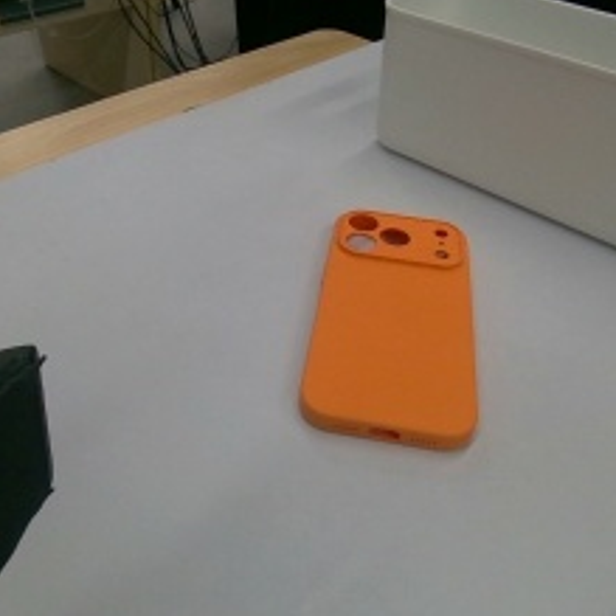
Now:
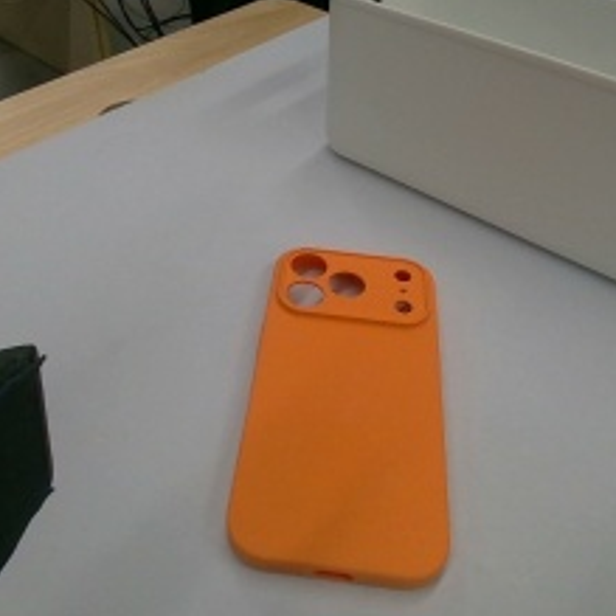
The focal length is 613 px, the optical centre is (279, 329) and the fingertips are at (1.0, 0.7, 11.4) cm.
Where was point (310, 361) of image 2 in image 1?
[366, 288]
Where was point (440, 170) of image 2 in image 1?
[474, 156]
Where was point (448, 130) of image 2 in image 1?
[482, 121]
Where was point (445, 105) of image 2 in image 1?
[481, 100]
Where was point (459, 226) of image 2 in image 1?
[490, 204]
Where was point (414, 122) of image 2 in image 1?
[454, 115]
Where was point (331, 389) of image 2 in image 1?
[383, 308]
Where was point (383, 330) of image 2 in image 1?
[425, 269]
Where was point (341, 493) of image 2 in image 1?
[390, 377]
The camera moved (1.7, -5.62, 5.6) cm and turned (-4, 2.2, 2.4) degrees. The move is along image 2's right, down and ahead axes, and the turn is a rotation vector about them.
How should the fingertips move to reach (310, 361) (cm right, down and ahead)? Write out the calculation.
In image 1: (366, 288)
Lens distortion: small
Corrected for the turn = (366, 288) rotated by (4, -2.2, -2.4) degrees = (340, 242)
Parallax in y = 242 − 361 = -119 px
Pixels from centre = 242 − 329 = -87 px
Depth = (focal length × move down − pixels from centre × move ahead) / parallax = (613 × (-5.62) − (-87) × 5.6) / (-119) = (-3445.06 − (-487.2)) / (-119) = -2957.86 / (-119) = 24.9 cm
Right of the camera = (x − centre x) × depth / focal length = (310 − 279) × 24.9 / 613 = 1.3 cm
Down from the camera = (y − centre y) × depth / focal length = (361 − 329) × 24.9 / 613 = 1.3 cm
Offset = (right, down, depth) − fingertips = (1.3, 1.3, 24.9) − (1.0, 0.7, 11.4) = (0.3, 0.6, 13.5) cm
Would the fingertips close on that exact spot? no
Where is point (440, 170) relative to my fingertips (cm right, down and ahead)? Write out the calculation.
In image 1: (474, 156)
Lens distortion: small
Corrected for the turn = (474, 156) rotated by (4, -2.2, -2.4) degrees = (444, 103)
Parallax in y = 103 − 170 = -67 px
Pixels from centre = 103 − 329 = -226 px
Depth = (focal length × move down − pixels from centre × move ahead) / parallax = (613 × (-5.62) − (-226) × 5.6) / (-67) = (-3445.06 − (-1265.6)) / (-67) = -2179.46 / (-67) = 32.5 cm
Right of the camera = (x − centre x) × depth / focal length = (440 − 279) × 32.5 / 613 = 8.5 cm
Down from the camera = (y − centre y) × depth / focal length = (170 − 329) × 32.5 / 613 = -8.4 cm
Offset = (right, down, depth) − fingertips = (8.5, -8.4, 32.5) − (1.0, 0.7, 11.4) = (7.5, -9.1, 21.1) cm
Would the fingertips close on that exact spot? no
